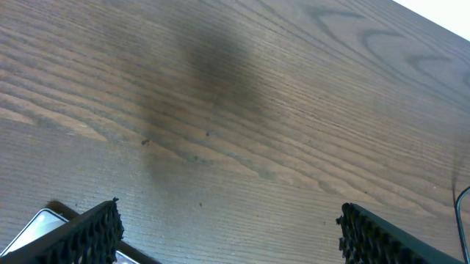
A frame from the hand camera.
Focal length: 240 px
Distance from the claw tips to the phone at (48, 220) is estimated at 18.8 cm.
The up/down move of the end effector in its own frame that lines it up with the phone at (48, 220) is 7.9 cm down.
